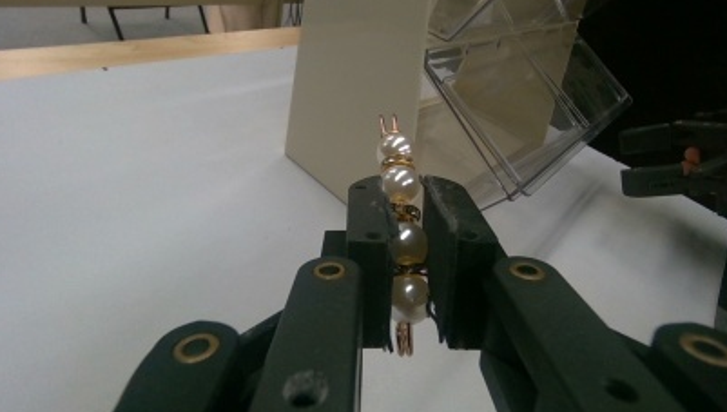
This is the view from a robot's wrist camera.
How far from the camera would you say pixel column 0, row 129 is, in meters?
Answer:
0.272 meters.
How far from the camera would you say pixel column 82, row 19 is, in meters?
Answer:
1.855 meters.
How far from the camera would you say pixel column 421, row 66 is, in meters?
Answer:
0.207 meters.
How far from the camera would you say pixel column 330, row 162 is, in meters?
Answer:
0.285 meters.
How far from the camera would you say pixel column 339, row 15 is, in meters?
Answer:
0.229 meters.
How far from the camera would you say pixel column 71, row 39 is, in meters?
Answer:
1.681 meters.
